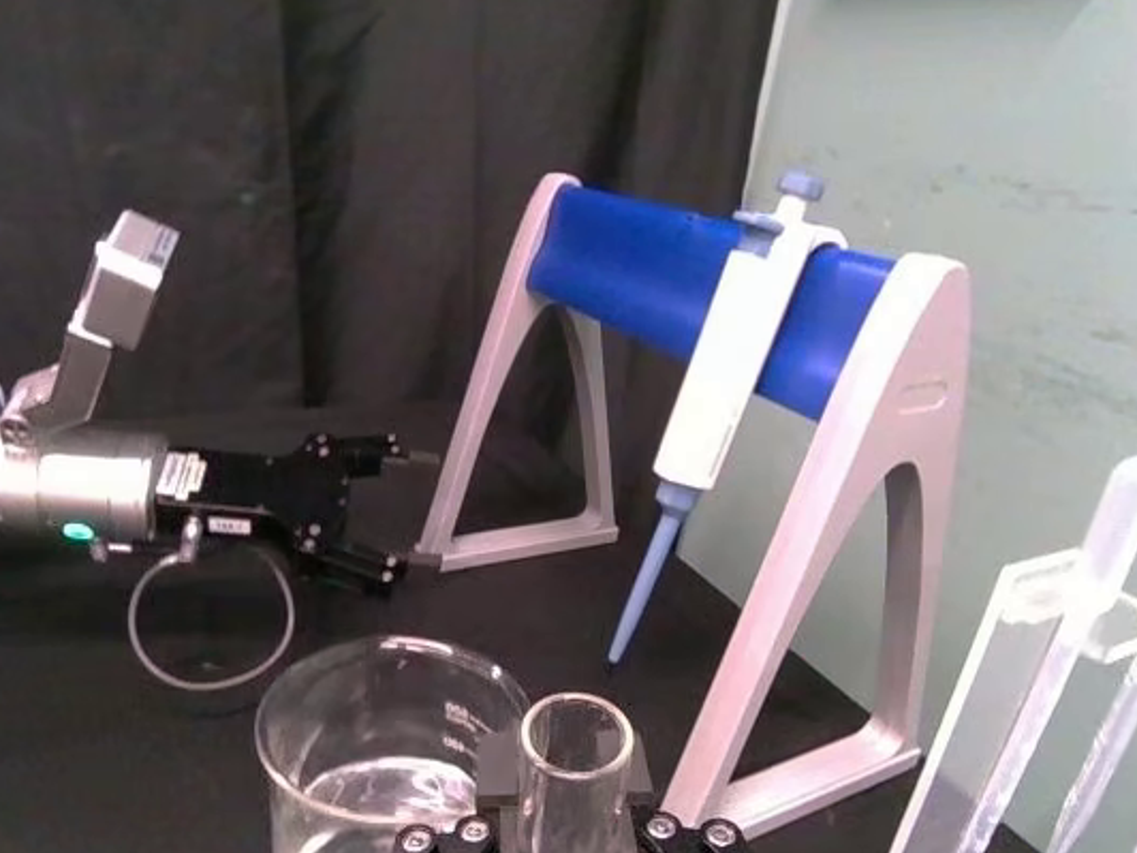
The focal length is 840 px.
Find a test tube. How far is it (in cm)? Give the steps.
Pixel: (575, 736)
Edge pixels: (522, 811), (620, 811)
Span in the image = 620 − 522 = 98 px
Actual span ≈ 1.5 cm
Depth = focal length × actual span / span in the image = 840 × 1.5 / 98 = 12.9 cm
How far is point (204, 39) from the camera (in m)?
0.72
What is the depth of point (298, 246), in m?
0.83
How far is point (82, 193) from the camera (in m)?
0.75
